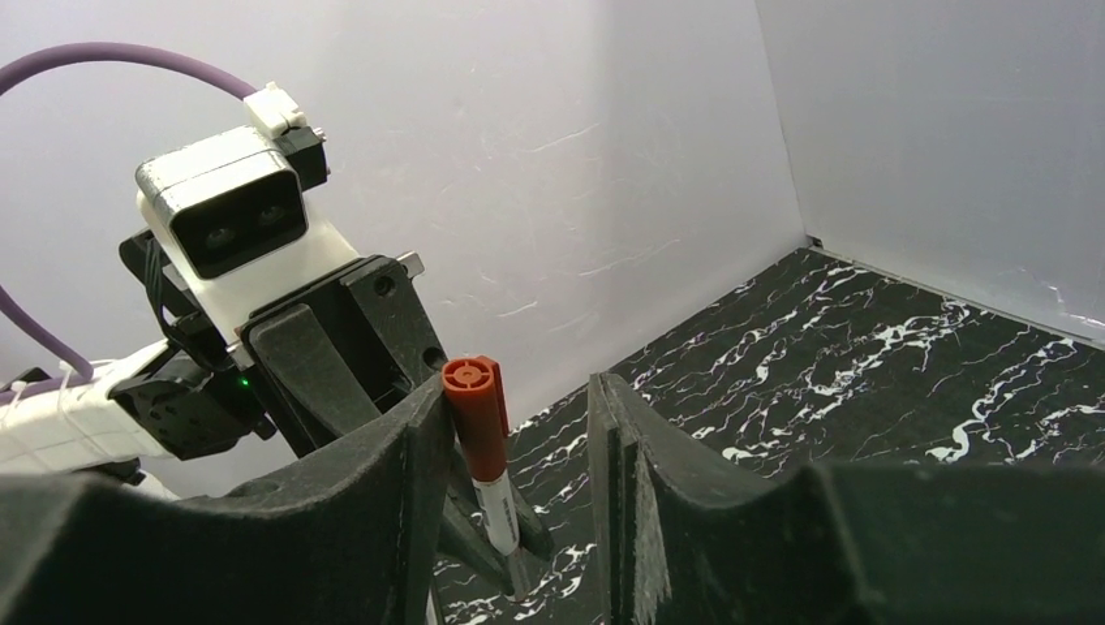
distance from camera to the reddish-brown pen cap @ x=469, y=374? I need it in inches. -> The estimated depth of the reddish-brown pen cap @ x=469, y=374 from the camera is 5.2 inches.
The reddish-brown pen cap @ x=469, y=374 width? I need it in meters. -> The reddish-brown pen cap @ x=469, y=374 is roughly 0.012 meters across.
